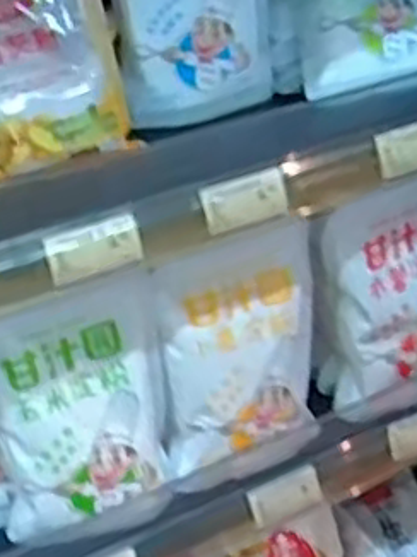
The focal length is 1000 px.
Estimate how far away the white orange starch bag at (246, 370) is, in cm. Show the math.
Edges: (229, 236), (248, 474)
True span: about 19.7 cm
Apparent span = sqrt((248 - 229)^2 + (474 - 236)^2) = 239 px
Distance = focal length * true span / apparent span = 1000 * 19.7 / 239 = 82.4 cm
